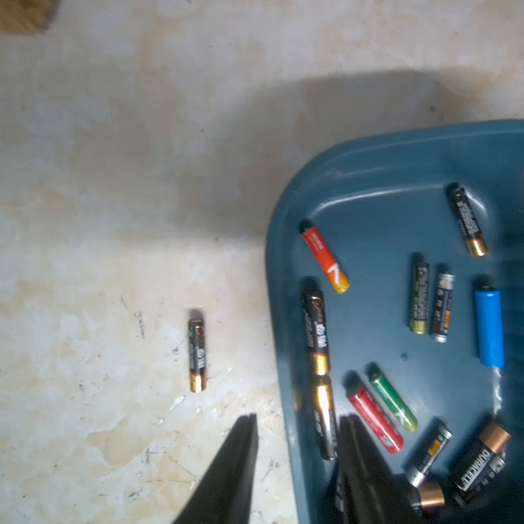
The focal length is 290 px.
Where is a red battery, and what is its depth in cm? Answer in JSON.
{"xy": [361, 399], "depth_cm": 18.9}
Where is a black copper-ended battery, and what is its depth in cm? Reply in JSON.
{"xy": [311, 297], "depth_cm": 18.3}
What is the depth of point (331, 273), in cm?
18.6
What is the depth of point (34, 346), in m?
0.19
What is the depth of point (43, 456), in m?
0.19
